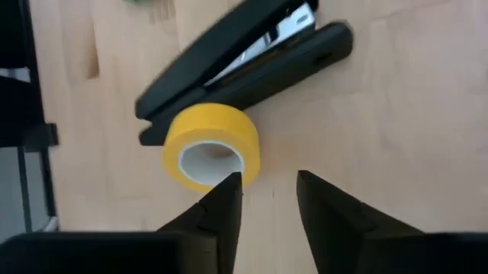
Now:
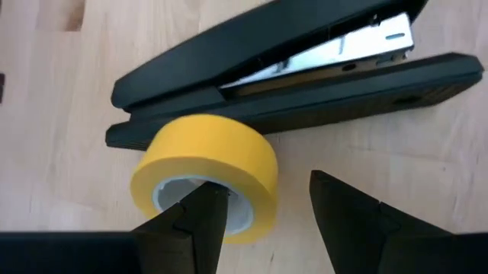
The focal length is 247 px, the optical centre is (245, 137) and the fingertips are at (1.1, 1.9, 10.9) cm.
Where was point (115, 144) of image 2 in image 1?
[147, 143]
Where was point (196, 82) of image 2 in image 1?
[186, 87]
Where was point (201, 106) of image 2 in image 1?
[194, 101]
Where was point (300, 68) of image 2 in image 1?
[251, 58]
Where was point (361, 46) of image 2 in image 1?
[284, 31]
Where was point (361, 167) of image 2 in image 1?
[315, 112]
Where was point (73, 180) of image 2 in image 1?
[124, 179]
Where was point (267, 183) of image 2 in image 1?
[250, 140]
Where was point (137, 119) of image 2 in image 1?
[156, 121]
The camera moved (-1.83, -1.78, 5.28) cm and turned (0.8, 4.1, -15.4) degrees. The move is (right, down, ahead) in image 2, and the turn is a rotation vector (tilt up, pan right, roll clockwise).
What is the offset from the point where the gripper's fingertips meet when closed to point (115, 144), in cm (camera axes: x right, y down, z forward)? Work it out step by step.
In image 1: (147, 143)
Lens distortion: small
Without the rotation = (147, 143) rotated by (-0.8, -4.1, 15.4) degrees = (128, 117)
Disparity in y = 117 − 144 = -27 px
Pixels from centre = 117 − 137 = -20 px
Depth = (focal length × move down − pixels from centre × move ahead) ÷ disparity = (247 × (-1.78) − (-20) × 5.28) ÷ (-27) = (-439.66 − (-105.6)) ÷ (-27) = -334.06 ÷ (-27) = 12.4 cm
Right of the camera = (x − centre x) × depth ÷ focal length = (115 − 245) × 12.4 ÷ 247 = -6.5 cm
Down from the camera = (y − centre y) × depth ÷ focal length = (144 − 137) × 12.4 ÷ 247 = 0.4 cm
From the fingertips = (right, down, depth) − fingertips = (-6.5, 0.4, 12.4) − (1.1, 1.9, 10.9) = (-7.6, -1.5, 1.5) cm
Is that point where the fingertips would close? no
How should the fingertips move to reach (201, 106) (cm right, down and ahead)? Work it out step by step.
In image 1: (194, 101)
Lens distortion: small
Without the rotation = (194, 101) rotated by (-0.8, -4.1, 15.4) degrees = (187, 89)
Disparity in y = 89 − 106 = -17 px
Pixels from centre = 89 − 137 = -48 px
Depth = (focal length × move down − pixels from centre × move ahead) ÷ disparity = (247 × (-1.78) − (-48) × 5.28) ÷ (-17) = (-439.66 − (-253.44)) ÷ (-17) = -186.22 ÷ (-17) = 11.0 cm
Right of the camera = (x − centre x) × depth ÷ focal length = (201 − 245) × 11.0 ÷ 247 = -2.0 cm
Down from the camera = (y − centre y) × depth ÷ focal length = (106 − 137) × 11.0 ÷ 247 = -1.4 cm
From the fingertips = (right, down, depth) − fingertips = (-2.0, -1.4, 11.0) − (1.1, 1.9, 10.9) = (-3.1, -3.3, 0.1) cm
Is that point where the fingertips would close? no
